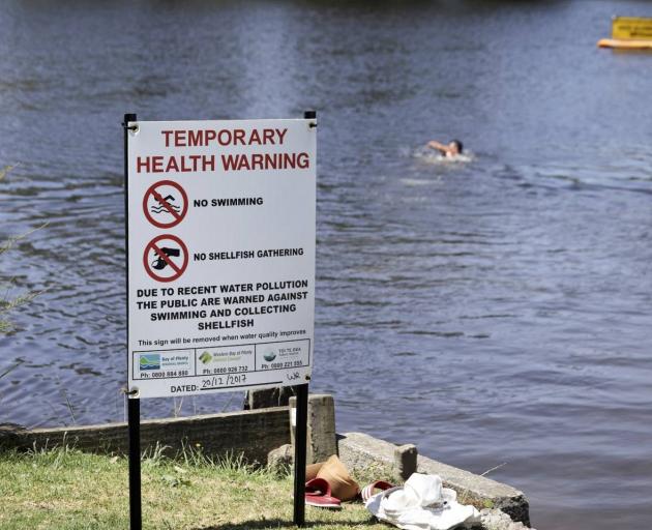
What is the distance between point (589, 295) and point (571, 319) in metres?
2.05

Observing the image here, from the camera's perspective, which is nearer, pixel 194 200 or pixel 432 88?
pixel 194 200

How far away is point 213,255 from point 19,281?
15.5 m

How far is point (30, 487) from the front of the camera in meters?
11.5

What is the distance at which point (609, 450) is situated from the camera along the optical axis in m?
17.9

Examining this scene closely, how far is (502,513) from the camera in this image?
461 inches

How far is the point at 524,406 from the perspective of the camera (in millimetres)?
19705

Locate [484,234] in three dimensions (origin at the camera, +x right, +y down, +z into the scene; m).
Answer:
(2.28, -0.44, 32.21)

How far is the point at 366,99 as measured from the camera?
5461cm

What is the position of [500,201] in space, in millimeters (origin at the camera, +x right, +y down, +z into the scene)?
(2846, -1039, 36556)

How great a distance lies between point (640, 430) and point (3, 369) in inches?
230

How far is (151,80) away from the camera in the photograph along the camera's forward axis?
58.2 metres

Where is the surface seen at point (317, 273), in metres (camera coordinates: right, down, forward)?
(-0.11, 0.11, 27.19)

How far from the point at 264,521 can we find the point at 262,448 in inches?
95.1

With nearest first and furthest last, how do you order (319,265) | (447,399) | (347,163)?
1. (447,399)
2. (319,265)
3. (347,163)

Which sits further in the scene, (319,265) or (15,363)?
(319,265)

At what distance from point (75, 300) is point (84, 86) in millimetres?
31345

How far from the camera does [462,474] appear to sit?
504 inches

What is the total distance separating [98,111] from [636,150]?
11.7 meters

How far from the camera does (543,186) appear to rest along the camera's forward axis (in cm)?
3890

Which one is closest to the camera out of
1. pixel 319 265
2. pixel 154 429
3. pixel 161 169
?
pixel 161 169

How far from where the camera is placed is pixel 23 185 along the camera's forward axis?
35482 millimetres

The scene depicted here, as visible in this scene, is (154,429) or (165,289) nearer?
(165,289)
